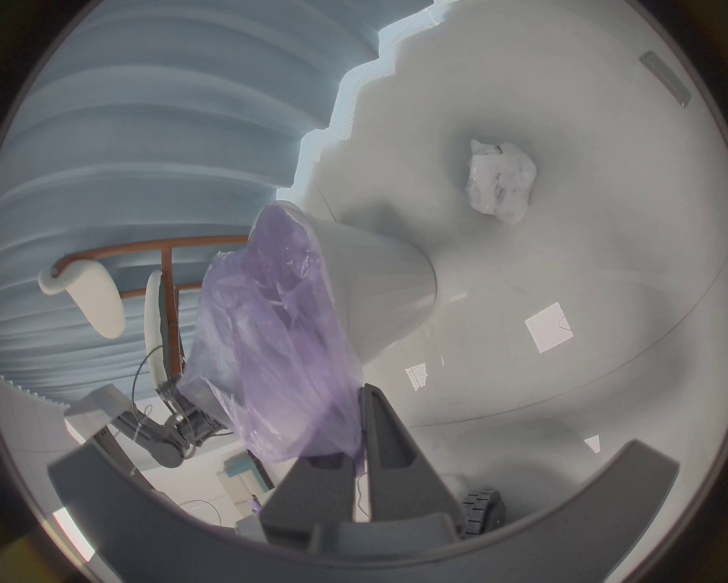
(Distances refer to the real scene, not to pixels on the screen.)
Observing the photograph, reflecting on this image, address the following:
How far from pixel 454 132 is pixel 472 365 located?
0.369m

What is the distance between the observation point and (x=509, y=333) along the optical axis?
0.229 meters

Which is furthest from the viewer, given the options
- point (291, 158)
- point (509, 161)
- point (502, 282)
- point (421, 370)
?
point (291, 158)

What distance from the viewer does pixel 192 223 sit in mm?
441

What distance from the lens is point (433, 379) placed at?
322 mm

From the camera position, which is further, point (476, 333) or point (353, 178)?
point (353, 178)

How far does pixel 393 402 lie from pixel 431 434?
0.105 meters

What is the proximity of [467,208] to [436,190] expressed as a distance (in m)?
0.061

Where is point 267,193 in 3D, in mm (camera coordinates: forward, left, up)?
(575, 321, 329)

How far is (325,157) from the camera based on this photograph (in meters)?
0.447

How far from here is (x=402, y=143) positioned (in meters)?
0.301

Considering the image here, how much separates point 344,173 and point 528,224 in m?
0.381

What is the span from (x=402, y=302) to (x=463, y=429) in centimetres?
27.3

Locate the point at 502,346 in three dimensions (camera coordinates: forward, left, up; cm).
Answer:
(23.7, -19.8, -7.7)

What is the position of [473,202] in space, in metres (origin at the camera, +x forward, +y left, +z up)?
(0.208, -0.135, 0.110)

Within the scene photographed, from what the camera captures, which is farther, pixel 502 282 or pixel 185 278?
pixel 185 278

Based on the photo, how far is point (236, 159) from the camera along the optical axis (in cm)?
38.5

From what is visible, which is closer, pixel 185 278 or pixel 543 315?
pixel 543 315

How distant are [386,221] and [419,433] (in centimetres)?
43.4

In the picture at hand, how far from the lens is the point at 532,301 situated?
20.5cm

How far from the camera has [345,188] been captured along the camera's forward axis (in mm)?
416

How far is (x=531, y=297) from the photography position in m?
0.206

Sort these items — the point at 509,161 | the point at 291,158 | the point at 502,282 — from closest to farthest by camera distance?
the point at 509,161 → the point at 502,282 → the point at 291,158
